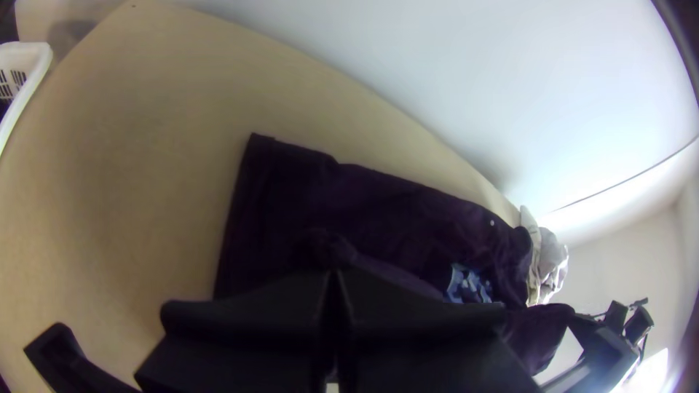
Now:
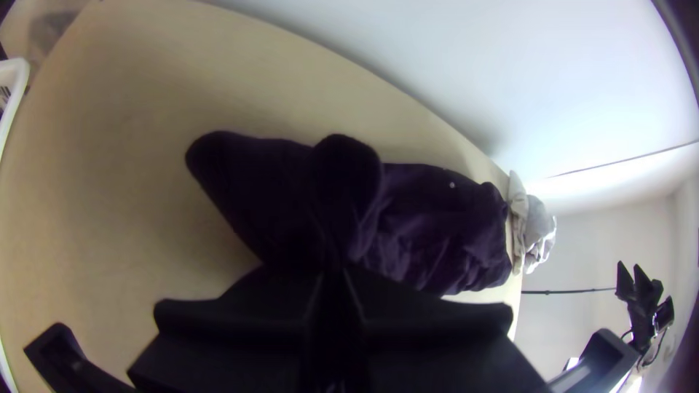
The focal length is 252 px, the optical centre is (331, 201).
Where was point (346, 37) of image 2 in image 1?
[363, 71]
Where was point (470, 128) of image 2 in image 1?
[481, 165]
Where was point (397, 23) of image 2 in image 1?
[413, 57]
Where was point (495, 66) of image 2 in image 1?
[505, 98]
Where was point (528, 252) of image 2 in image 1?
[543, 283]
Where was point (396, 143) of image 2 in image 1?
[418, 174]
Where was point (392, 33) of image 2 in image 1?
[407, 67]
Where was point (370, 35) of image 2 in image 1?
[386, 69]
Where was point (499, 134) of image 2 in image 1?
[510, 170]
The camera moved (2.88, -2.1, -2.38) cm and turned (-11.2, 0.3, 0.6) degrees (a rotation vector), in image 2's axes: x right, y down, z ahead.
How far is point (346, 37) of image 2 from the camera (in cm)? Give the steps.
Same point in image 1: (363, 71)
Lens distortion: too large to triangulate
Depth by eye ≈ 42.1 cm
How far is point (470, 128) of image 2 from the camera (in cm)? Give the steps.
Same point in image 1: (481, 165)
Lens distortion: too large to triangulate
Depth by eye ≈ 66.4 cm
